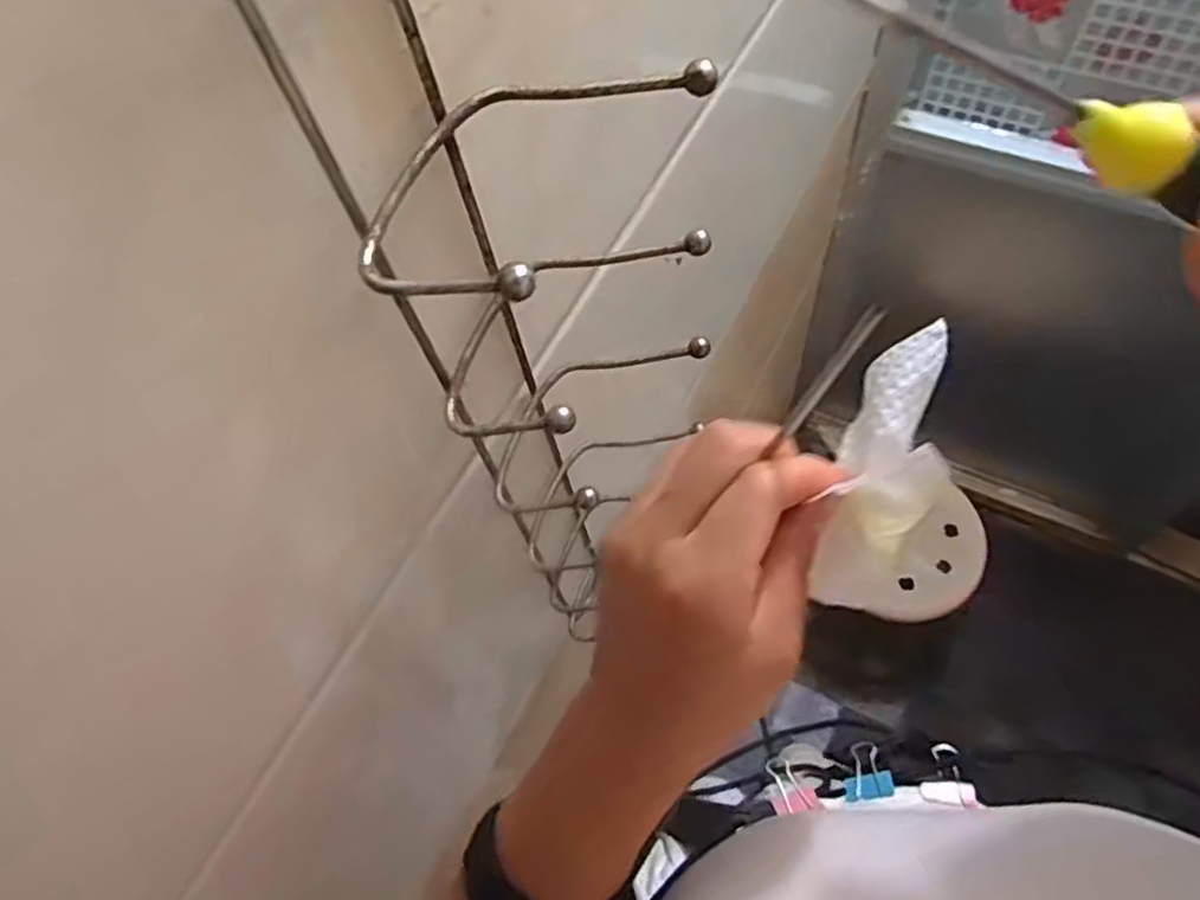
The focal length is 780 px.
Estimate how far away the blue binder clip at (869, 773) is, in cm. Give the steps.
Opposite edges: (869, 742), (869, 801)
True span: about 3.2 cm
Apparent span = 801 - 742 = 59 px
Distance = focal length * true span / apparent span = 780 * 3.2 / 59 = 42.3 cm
